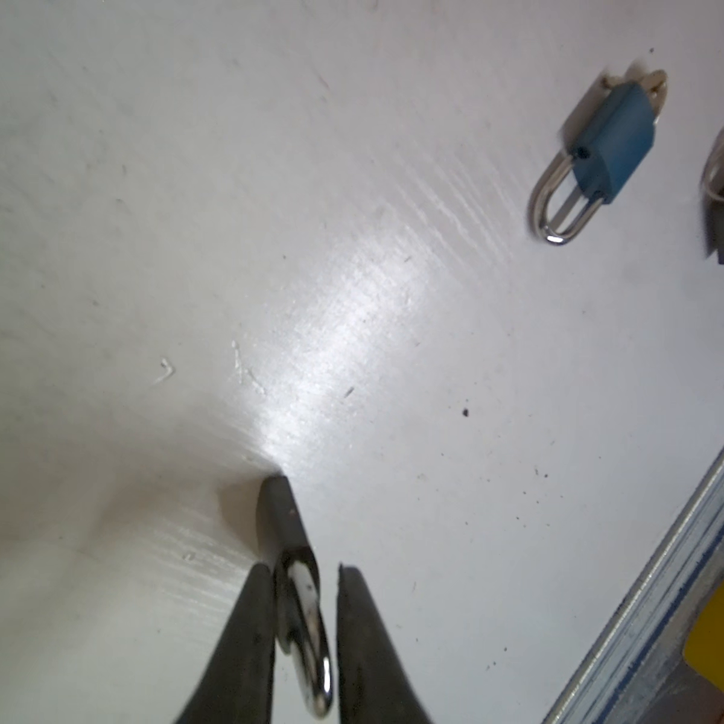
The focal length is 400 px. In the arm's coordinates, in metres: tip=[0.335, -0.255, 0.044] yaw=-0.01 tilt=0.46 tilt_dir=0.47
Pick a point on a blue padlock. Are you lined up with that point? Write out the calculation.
Blue padlock: pixel (612, 144)
Where the gripper would land: (304, 595)
Error right in the picture ≈ 0.114 m
Error up in the picture ≈ 0.103 m
Picture right, in the arm's axes = (cos(yaw), sin(yaw)) = (cos(-0.01), sin(-0.01)) = (1.000, -0.010)
Picture up, in the arm's axes = (-sin(yaw), cos(yaw)) = (0.010, 1.000)
Move = error right × picture right + error up × picture up = 0.114 × (1.000, -0.010) + 0.103 × (0.010, 1.000) = (0.115, 0.102) m
Target = tip + move = (0.335, -0.255) + (0.115, 0.102) = (0.450, -0.153) m
Length of the move = √(0.115² + 0.102²) = 0.154 m
Lined up (within 0.02 m)? 0.154 ≥ 0.02, so no
